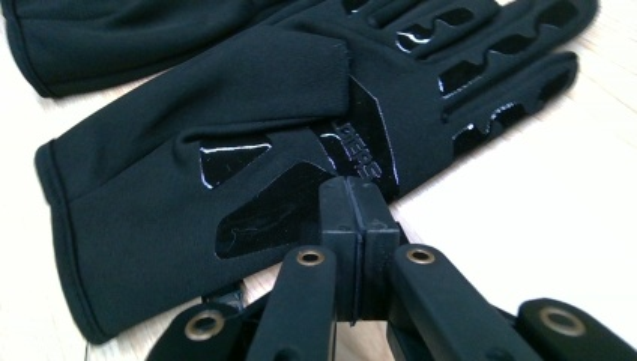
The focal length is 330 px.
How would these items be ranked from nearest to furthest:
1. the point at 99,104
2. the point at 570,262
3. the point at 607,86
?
the point at 570,262 < the point at 607,86 < the point at 99,104

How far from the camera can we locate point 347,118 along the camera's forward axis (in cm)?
12.9

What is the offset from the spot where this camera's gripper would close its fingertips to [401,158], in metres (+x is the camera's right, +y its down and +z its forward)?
(0.021, -0.016, 0.002)

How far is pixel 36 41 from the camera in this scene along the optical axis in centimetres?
17.2

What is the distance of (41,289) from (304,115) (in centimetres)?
11.3

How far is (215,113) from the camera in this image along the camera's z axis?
0.139m

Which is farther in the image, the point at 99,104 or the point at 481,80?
the point at 99,104

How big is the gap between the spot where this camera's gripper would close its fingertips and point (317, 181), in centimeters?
1.3

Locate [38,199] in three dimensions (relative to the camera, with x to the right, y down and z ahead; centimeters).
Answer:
(-11.6, 0.7, 13.4)

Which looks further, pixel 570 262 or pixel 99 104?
pixel 99 104

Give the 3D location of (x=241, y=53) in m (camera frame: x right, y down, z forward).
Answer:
(-0.033, -0.055, 0.140)

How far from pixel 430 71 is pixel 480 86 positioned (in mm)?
20

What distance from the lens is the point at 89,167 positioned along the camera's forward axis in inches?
5.36

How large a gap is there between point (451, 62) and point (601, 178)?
0.068m

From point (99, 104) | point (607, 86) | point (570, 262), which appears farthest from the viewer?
point (99, 104)

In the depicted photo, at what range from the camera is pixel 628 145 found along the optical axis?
117 millimetres

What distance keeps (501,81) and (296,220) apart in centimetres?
9.4

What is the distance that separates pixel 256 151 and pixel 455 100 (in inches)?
3.10

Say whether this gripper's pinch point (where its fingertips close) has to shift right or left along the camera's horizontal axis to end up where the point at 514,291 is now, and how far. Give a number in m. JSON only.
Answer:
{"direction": "right", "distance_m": 0.053}

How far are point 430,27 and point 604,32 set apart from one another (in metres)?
0.072

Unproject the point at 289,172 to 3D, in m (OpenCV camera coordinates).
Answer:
(-0.010, -0.003, 0.120)

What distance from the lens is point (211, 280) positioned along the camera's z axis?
107mm

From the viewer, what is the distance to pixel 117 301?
0.106 m

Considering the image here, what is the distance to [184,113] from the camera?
0.142 metres

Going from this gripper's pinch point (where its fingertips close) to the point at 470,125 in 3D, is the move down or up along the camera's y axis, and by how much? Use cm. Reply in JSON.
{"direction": "up", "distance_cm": 2.8}

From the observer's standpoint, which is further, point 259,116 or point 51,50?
point 51,50

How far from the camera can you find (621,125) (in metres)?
0.120
